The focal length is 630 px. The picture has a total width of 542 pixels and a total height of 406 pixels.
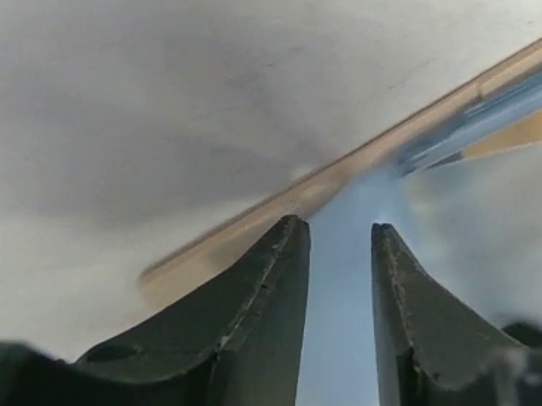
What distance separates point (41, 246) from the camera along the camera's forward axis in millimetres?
150

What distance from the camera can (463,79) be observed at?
159 millimetres

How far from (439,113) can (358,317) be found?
0.077 m

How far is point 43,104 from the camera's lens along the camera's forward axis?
12.7cm

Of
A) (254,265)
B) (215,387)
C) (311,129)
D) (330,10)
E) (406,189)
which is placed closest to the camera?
(215,387)

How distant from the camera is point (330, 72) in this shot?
144mm

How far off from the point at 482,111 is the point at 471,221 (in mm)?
38

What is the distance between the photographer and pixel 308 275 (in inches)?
7.11

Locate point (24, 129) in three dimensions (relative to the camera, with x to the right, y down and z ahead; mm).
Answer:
(-48, -15, 130)

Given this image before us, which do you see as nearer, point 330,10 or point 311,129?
point 330,10

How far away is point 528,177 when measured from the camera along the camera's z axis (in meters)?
0.187

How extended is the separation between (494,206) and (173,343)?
136 millimetres

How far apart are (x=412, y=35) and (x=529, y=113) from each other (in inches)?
1.96

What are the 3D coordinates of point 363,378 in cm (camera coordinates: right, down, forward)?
(3.4, 6.4, 23.3)

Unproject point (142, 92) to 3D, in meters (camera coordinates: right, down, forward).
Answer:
(-0.026, -0.023, 0.132)

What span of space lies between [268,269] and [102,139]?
0.163 ft

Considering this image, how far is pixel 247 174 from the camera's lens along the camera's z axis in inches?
6.14

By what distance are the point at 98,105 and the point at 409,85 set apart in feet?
0.240

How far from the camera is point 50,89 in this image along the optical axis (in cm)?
12.6

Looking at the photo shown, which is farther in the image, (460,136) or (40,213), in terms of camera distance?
(460,136)

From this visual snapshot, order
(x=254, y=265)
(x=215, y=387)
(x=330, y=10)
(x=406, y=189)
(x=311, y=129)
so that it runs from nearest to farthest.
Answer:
(x=215, y=387) → (x=254, y=265) → (x=330, y=10) → (x=311, y=129) → (x=406, y=189)

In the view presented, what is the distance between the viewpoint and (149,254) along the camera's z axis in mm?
163

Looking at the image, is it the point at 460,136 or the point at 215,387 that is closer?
the point at 215,387
